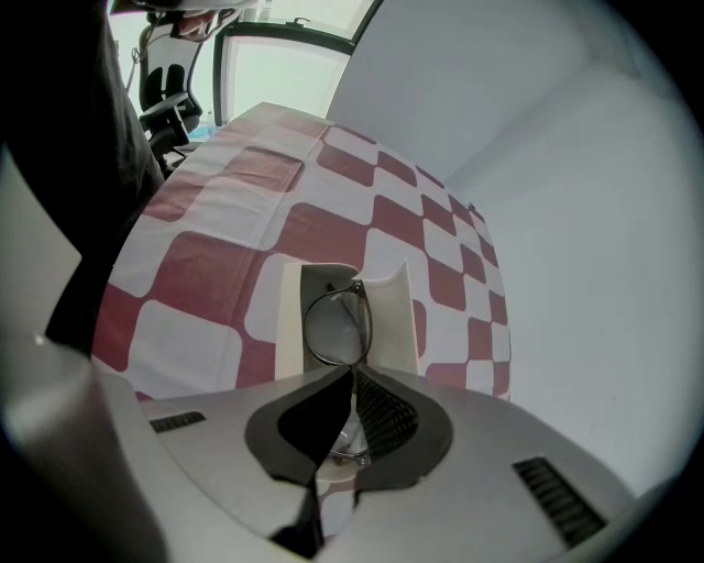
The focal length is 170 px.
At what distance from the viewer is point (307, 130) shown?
0.676 feet

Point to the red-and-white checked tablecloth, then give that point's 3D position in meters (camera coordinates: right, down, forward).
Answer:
(219,254), at (-0.112, -0.022, 0.115)

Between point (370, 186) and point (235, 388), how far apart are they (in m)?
0.27

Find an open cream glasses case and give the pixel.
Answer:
(289, 320)

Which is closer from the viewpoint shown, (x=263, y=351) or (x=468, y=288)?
(x=263, y=351)

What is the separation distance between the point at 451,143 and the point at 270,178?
140.7cm

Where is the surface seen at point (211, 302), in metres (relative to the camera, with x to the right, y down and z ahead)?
(-0.109, 0.017, 0.104)

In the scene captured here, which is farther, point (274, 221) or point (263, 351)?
point (274, 221)

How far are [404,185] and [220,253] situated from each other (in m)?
0.28

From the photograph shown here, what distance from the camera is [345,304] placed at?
140mm

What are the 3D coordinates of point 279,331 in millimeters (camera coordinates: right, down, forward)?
(-54, 37, 112)

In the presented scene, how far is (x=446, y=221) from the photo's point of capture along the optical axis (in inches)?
10.77

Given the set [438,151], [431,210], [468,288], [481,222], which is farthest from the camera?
[438,151]

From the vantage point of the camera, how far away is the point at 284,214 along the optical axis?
0.490ft

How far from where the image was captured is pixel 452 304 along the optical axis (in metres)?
0.21

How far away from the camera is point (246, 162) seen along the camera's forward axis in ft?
0.49

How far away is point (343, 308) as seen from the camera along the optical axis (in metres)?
0.14

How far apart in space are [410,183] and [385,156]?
0.231 ft

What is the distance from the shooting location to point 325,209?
0.17m
